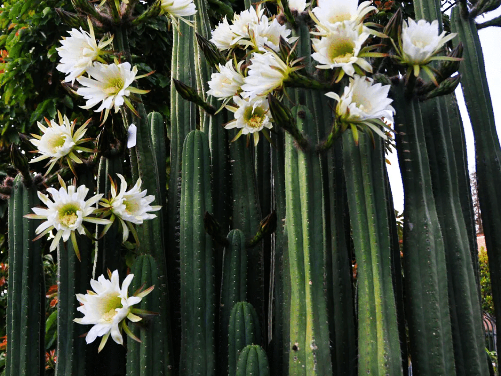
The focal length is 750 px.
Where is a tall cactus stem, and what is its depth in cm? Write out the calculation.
Position in the image: (25, 287)
Endpoints: (19, 174), (27, 373)
Size in the image = √((27 − 19)² + (373 − 174)²) = 199 px
True size ≈ 51.4 cm
Depth = focal length × true size ÷ size in the image = 750 × 51.4 ÷ 199 = 193.7 cm
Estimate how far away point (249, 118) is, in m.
1.823
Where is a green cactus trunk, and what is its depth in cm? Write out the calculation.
Position in the image: (422, 249)
Endpoints: (402, 91), (434, 374)
Size in the image = √((434 − 402)² + (374 − 91)²) = 285 px
True size ≈ 64.5 cm
Depth = focal length × true size ÷ size in the image = 750 × 64.5 ÷ 285 = 169.7 cm
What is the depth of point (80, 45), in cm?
186.8
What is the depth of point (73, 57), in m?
1.871
